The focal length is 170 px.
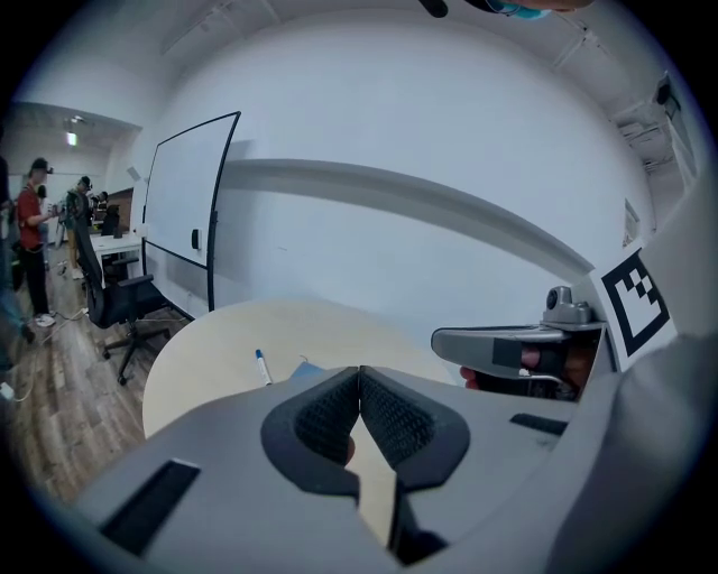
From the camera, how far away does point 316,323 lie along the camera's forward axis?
75.8cm

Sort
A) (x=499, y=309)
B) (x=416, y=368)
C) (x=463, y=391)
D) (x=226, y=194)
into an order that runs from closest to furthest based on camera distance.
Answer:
1. (x=463, y=391)
2. (x=416, y=368)
3. (x=499, y=309)
4. (x=226, y=194)

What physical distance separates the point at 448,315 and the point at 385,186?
2.784ft

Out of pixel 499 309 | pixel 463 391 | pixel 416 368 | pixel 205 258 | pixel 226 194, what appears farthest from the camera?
pixel 226 194

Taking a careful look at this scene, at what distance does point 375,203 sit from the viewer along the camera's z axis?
2.940 feet

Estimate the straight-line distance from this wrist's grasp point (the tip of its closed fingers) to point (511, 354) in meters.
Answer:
0.10

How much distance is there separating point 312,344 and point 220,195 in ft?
4.58

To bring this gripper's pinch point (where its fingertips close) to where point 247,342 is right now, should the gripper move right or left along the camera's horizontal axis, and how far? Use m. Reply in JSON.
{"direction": "left", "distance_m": 0.395}

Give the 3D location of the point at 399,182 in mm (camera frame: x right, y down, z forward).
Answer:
(220, -554, 817)

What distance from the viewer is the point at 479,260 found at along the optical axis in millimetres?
863

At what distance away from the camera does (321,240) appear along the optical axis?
39.05 inches

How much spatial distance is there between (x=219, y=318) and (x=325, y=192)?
33.93 inches

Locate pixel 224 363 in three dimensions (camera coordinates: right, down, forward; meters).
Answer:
(-0.391, 0.231, 0.393)

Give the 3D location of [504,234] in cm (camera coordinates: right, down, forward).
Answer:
(86.0, -29.7, 80.1)

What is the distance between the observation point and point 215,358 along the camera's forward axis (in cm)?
39.6

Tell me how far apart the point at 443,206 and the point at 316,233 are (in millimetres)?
752

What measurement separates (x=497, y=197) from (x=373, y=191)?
663 mm

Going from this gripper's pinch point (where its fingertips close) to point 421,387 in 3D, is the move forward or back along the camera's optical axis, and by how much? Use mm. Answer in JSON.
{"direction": "back", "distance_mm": 36}

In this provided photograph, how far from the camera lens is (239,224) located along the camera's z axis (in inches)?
41.84

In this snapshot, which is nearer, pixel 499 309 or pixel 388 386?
pixel 388 386

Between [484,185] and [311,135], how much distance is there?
93.5cm

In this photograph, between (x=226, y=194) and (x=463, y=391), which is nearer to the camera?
(x=463, y=391)

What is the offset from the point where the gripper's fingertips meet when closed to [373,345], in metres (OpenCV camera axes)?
(0.051, 0.204, 0.578)

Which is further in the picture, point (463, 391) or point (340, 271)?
point (340, 271)

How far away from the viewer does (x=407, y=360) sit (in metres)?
0.63

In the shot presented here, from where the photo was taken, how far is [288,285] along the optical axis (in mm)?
1094

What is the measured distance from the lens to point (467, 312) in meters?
0.94
